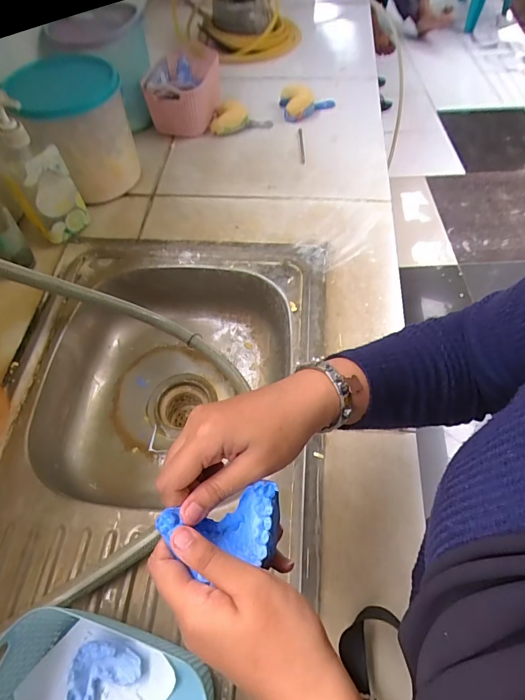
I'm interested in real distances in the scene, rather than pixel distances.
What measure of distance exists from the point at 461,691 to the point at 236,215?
2.029 ft

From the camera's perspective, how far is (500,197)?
1.993 meters

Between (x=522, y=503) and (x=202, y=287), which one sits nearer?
(x=522, y=503)

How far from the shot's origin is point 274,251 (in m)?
0.605

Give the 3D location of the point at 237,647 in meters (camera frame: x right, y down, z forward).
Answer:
(-0.013, 0.152, 0.193)

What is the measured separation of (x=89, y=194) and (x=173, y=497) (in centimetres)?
56.3

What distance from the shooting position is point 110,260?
62.2 centimetres

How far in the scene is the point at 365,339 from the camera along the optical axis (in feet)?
1.691

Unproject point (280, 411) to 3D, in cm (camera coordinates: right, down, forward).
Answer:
(1.2, 4.1, 26.0)

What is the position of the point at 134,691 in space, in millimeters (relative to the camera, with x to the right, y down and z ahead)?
(-110, 292, 320)

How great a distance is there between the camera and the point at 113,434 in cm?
57.6

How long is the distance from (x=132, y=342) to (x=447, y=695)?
0.598 meters

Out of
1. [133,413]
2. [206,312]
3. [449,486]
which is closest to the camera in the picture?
[449,486]

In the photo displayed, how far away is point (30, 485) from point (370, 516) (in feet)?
1.219

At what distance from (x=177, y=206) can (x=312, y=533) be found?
0.537m

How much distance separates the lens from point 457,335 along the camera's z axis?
33.4 cm

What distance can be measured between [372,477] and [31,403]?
16.64 inches

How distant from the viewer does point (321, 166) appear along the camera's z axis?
702mm

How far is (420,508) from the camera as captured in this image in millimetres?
403

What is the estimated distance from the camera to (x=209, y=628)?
7.82 inches

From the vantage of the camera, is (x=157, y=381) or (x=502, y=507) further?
(x=157, y=381)

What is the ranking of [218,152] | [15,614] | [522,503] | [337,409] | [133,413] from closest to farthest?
[522,503] < [337,409] < [15,614] < [133,413] < [218,152]

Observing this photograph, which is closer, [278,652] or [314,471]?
[278,652]
